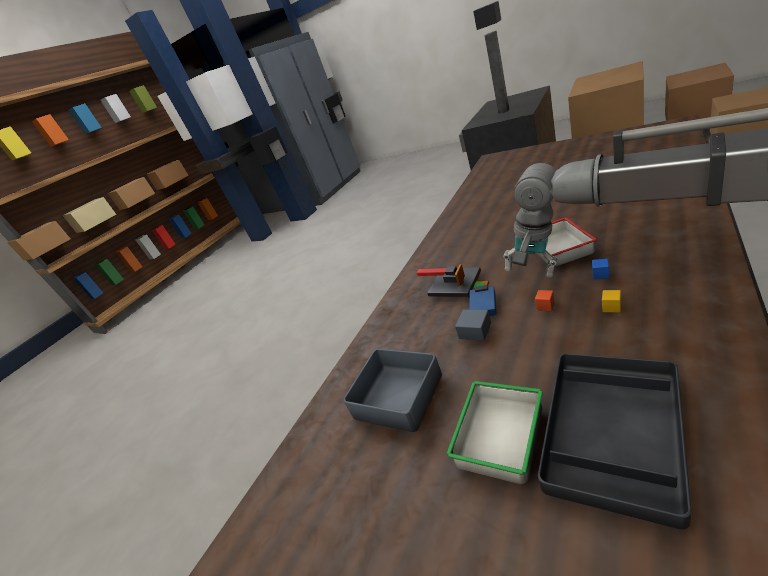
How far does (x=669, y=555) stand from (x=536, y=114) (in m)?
2.482

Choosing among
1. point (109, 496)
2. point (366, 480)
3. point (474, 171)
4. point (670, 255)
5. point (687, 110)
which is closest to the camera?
point (366, 480)

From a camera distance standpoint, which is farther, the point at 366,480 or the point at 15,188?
the point at 15,188

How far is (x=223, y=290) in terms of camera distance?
3.626m

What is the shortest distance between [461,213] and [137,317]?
366.3cm

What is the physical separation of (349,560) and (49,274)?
13.224 feet

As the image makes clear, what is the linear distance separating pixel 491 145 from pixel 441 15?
2.634m

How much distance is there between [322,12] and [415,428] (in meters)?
5.510

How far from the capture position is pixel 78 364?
11.030ft

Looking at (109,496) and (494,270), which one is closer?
(494,270)

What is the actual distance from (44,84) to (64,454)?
3.136 m

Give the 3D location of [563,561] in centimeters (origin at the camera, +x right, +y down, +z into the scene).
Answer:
(19.5, 29.8, 43.4)

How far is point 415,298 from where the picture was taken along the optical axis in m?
0.944

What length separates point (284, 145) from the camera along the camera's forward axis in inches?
164.26

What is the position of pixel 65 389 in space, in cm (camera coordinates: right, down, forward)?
(-244.8, 78.0, 306.5)

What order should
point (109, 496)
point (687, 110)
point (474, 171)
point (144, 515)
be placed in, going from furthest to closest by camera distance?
1. point (687, 110)
2. point (109, 496)
3. point (144, 515)
4. point (474, 171)

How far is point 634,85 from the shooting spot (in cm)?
262.5

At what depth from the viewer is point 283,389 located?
219.1 centimetres

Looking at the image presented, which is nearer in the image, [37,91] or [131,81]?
[37,91]

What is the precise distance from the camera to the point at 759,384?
1.699 ft

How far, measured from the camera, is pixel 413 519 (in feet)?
1.720

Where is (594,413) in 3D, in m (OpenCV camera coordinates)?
(0.294, 0.175, 0.558)

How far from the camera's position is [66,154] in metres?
3.586
